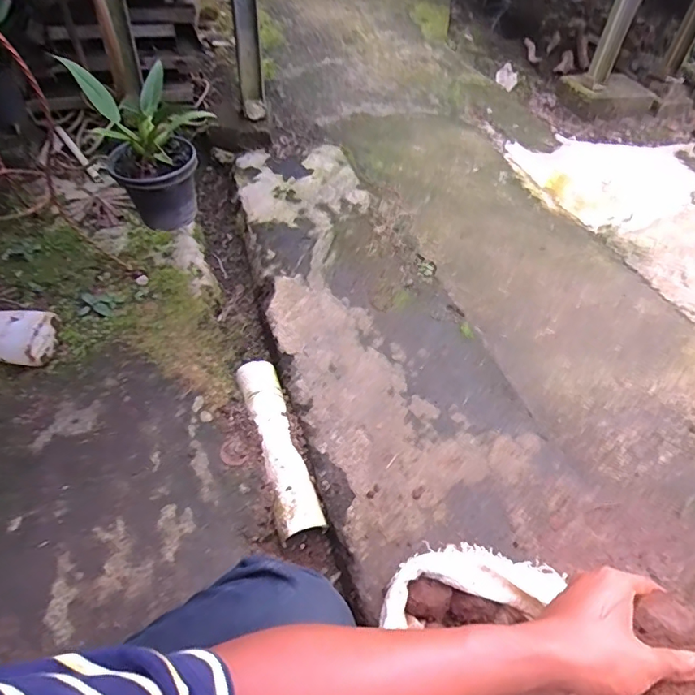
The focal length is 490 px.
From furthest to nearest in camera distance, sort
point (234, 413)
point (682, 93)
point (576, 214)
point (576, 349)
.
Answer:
point (682, 93)
point (576, 214)
point (576, 349)
point (234, 413)

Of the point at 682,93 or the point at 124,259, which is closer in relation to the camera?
the point at 124,259

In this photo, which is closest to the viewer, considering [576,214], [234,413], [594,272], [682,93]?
[234,413]

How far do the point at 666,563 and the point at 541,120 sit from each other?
1.707m

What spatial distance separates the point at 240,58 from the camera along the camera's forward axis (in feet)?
5.149

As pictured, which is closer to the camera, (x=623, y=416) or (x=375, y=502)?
(x=375, y=502)

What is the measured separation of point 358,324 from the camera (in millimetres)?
1147

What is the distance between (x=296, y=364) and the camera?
1073mm

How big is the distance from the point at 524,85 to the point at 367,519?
2105mm

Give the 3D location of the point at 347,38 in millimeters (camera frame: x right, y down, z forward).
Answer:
(2, -1492, 2357)

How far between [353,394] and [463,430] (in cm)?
23.2

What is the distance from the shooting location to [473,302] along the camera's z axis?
119.4 cm

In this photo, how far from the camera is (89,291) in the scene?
117.7 centimetres

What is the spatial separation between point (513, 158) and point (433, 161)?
29.4 cm

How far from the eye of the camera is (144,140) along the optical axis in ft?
3.254

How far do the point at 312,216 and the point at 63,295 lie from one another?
0.675 m

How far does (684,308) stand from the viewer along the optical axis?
124.6 centimetres

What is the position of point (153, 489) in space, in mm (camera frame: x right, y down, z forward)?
(-347, 256, 875)

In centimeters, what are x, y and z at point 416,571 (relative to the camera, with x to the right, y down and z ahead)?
(10.1, 32.6, 70.9)

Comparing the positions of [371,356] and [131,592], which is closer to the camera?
[131,592]

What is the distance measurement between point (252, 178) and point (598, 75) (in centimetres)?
142.5

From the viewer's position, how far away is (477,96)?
201.4cm

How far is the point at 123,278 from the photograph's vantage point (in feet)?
3.966
